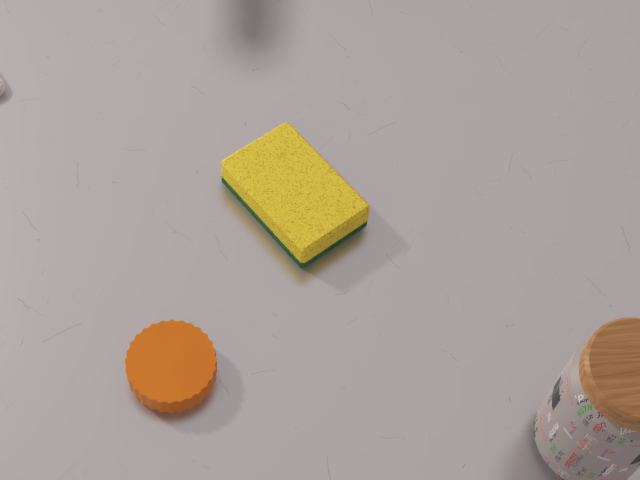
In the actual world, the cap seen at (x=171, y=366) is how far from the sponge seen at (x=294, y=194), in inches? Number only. 5.8
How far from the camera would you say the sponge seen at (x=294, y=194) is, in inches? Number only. 27.8
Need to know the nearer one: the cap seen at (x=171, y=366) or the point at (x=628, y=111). cap seen at (x=171, y=366)
